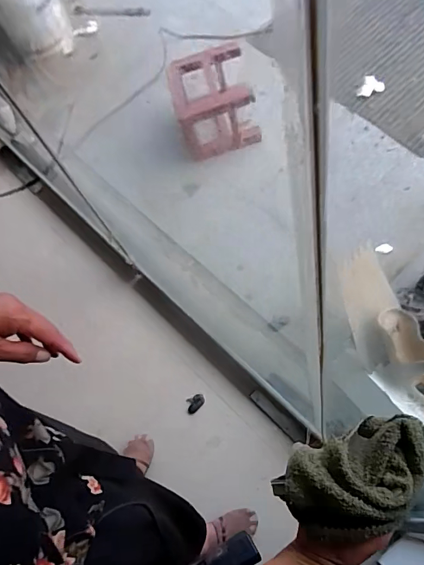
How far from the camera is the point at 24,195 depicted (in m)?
2.14

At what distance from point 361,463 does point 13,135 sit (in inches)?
87.38

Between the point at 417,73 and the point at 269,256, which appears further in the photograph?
the point at 417,73

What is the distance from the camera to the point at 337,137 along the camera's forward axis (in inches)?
74.93

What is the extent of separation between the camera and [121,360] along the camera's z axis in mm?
1553

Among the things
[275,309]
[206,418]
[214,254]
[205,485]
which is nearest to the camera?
[205,485]

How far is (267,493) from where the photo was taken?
1146 millimetres

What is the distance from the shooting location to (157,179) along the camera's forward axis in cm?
206.1

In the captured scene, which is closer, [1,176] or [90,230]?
[90,230]

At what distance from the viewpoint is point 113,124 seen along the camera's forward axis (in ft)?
7.36

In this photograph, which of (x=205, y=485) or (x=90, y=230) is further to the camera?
(x=90, y=230)

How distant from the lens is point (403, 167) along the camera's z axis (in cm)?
171.1

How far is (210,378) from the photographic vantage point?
1431mm

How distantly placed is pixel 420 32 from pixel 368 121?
51.0 cm

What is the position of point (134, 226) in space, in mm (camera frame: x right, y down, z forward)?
(-293, -179, 1867)

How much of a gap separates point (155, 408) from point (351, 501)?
3.696 ft

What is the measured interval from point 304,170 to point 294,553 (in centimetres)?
163.3

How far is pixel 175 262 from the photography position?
68.79 inches

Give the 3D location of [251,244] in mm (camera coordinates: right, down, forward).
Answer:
(161, -115, 1721)

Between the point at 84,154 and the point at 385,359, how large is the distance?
165.0cm

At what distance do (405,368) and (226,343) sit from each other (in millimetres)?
626

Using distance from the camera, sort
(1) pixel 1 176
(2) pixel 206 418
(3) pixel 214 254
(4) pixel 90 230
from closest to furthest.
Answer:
1. (2) pixel 206 418
2. (3) pixel 214 254
3. (4) pixel 90 230
4. (1) pixel 1 176

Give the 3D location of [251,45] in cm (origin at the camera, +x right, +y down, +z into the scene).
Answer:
(20.4, -98.6, 229.0)
